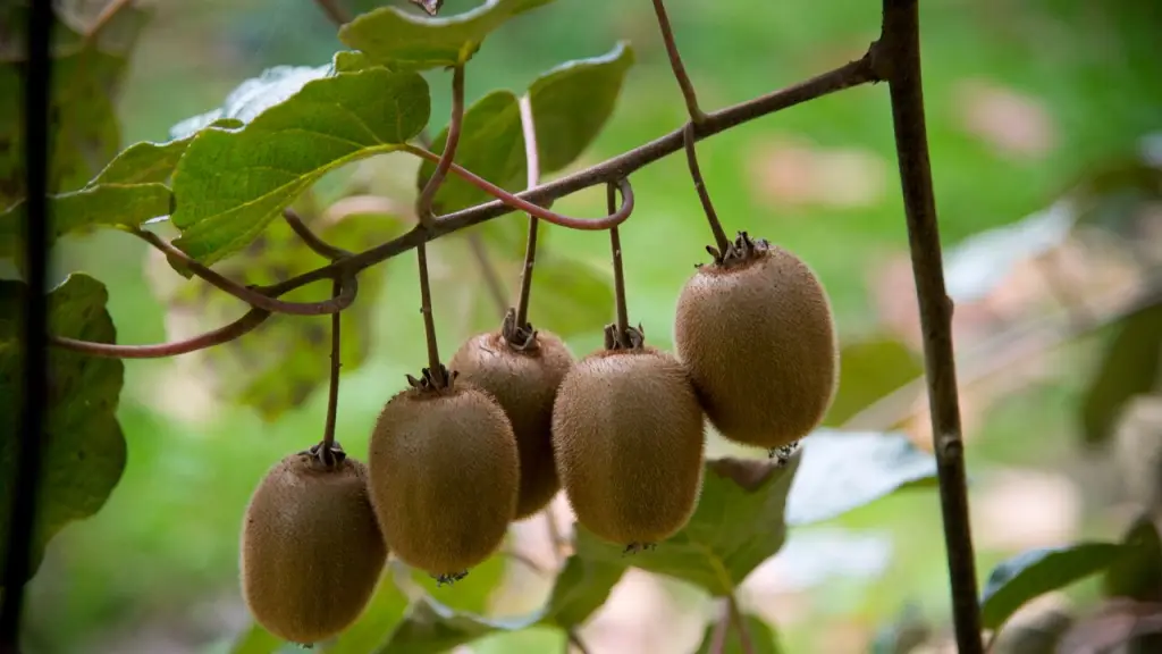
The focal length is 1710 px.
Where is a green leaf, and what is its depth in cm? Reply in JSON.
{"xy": [287, 154], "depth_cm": 49.6}
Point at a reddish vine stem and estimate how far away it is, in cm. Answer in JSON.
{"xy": [524, 202], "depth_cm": 49.3}
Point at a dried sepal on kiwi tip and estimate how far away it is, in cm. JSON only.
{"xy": [738, 250], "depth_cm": 52.6}
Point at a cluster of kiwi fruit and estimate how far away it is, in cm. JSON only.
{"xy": [545, 442], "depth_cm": 53.1}
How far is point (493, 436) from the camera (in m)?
0.50
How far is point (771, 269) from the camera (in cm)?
51.6
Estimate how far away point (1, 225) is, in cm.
49.3
